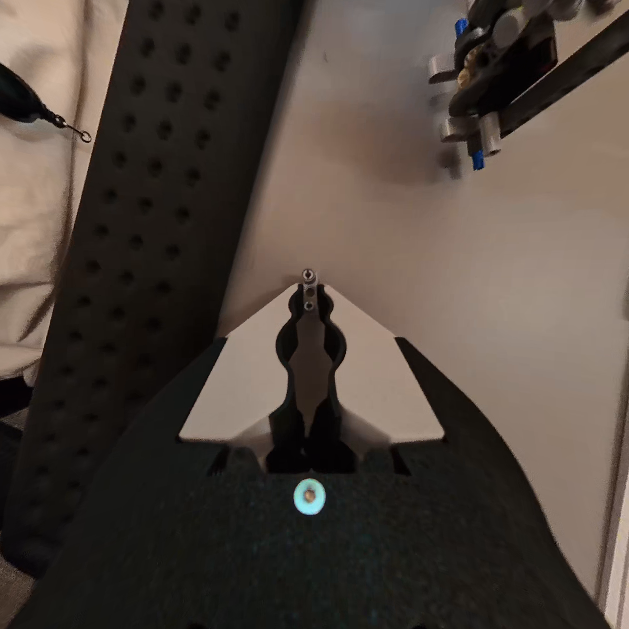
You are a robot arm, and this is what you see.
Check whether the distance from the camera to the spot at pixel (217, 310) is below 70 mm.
No
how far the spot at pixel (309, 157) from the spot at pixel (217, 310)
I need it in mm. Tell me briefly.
distance from the spot at pixel (309, 157) to the spot at pixel (217, 310) is roughly 109 mm
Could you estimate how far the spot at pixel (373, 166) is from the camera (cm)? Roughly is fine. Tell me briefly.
The depth of the spot at pixel (373, 166) is 16 cm.
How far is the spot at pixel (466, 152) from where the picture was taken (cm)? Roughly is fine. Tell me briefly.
From where the picture was taken, the spot at pixel (466, 152) is about 15 cm away.
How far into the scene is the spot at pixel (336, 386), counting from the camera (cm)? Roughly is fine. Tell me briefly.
The z-distance from the camera to the spot at pixel (336, 386) is 8 cm.
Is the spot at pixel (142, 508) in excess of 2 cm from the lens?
Yes
